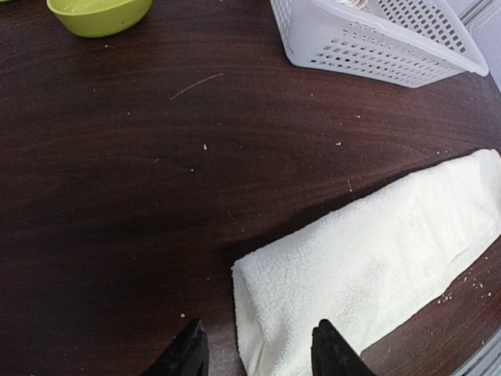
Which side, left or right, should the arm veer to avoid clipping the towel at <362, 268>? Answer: Left
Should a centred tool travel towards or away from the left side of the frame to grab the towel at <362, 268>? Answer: Away from
